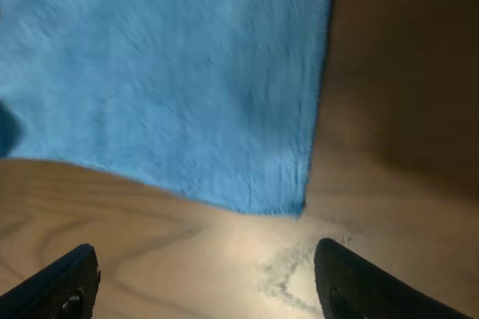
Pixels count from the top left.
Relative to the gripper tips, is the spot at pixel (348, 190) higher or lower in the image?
higher
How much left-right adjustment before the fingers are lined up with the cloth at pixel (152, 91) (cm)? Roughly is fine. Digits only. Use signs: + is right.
-3
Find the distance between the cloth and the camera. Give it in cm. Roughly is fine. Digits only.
18
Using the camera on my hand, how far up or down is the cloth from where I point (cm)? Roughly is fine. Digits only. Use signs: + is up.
3
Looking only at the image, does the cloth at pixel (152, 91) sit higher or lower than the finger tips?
higher
